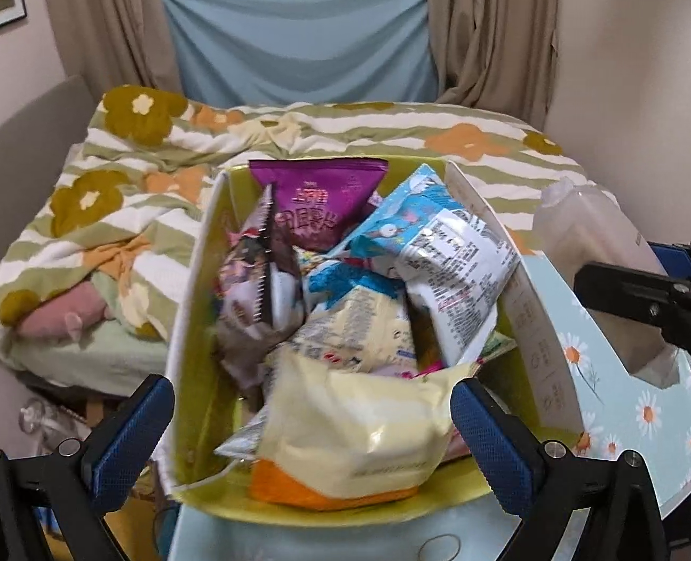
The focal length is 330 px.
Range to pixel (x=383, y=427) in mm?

~130 mm

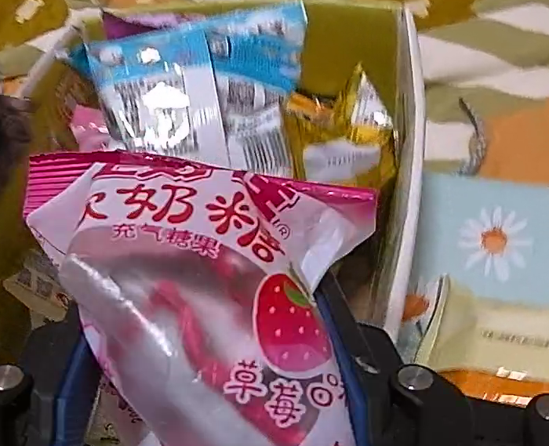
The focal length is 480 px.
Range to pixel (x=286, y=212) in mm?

~110 mm

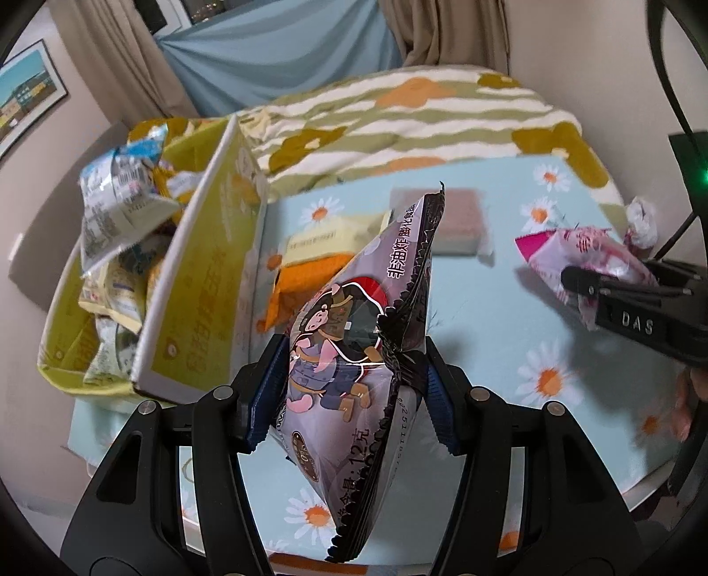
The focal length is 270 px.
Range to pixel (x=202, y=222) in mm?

~175 mm

